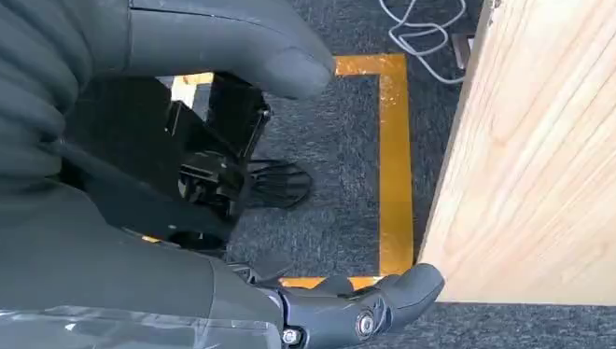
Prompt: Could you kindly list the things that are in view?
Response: In view are a dark robotic hand, black equipment, orange-yellow tape, a dark carpet, a pale cable and a wood-grain panel.

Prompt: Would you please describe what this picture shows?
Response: A dark robotic hand is open above a dark grey carpet marked with orange-yellow tape, with black equipment on the left, a light wood-grain panel on the right and a pale cable near the top.

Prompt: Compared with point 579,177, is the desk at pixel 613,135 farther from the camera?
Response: No

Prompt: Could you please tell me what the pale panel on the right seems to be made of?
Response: It seems to be made of wood, or something with a wood-grain finish.

